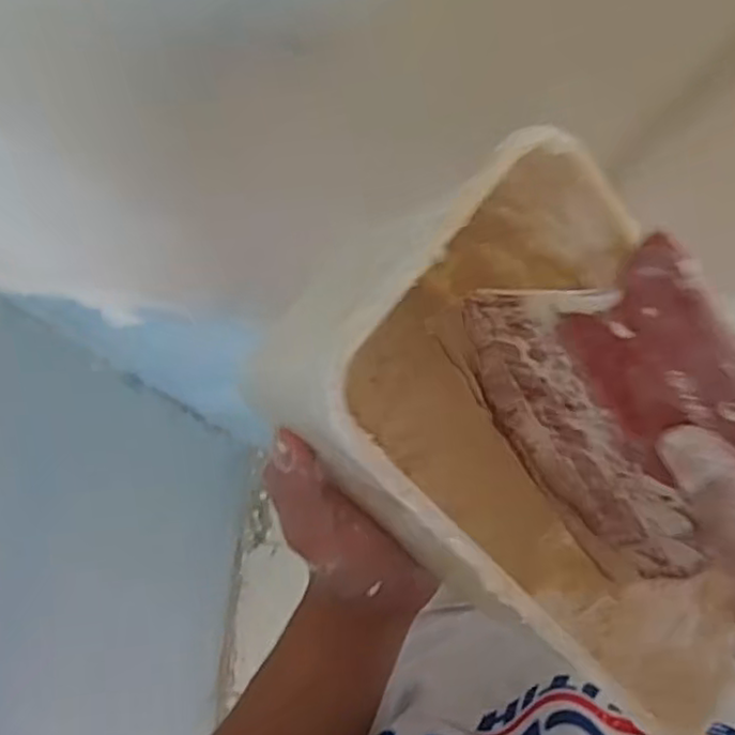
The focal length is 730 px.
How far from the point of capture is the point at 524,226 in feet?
0.81

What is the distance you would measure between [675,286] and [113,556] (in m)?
0.65

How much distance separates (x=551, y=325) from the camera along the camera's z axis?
0.721 feet

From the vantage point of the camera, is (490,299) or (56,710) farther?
(56,710)

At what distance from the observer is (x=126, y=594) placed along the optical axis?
704 millimetres

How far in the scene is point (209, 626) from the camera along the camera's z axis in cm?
76.6

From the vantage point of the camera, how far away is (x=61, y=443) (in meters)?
0.72

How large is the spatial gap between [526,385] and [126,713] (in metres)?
0.60

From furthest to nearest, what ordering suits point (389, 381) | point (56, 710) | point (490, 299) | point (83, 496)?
point (83, 496) > point (56, 710) > point (389, 381) > point (490, 299)

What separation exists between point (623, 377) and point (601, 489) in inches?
2.10

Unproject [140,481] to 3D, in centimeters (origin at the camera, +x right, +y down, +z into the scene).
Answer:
(-23.4, 12.3, 76.4)

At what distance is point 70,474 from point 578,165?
2.016 feet

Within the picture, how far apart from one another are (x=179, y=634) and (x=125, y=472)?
0.18 m

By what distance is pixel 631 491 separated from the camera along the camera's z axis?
0.769 feet

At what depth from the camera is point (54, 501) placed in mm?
671

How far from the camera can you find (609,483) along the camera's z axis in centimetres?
23.9

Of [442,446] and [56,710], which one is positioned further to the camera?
[56,710]

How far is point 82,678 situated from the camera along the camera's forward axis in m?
0.64

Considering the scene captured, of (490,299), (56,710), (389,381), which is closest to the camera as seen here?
(490,299)

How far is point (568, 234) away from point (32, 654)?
0.57 metres

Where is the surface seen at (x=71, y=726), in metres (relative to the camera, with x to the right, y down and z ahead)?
(-0.258, 0.315, 0.613)

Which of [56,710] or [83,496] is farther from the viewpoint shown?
[83,496]

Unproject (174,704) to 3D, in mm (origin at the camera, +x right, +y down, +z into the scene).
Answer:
(-194, 342, 708)
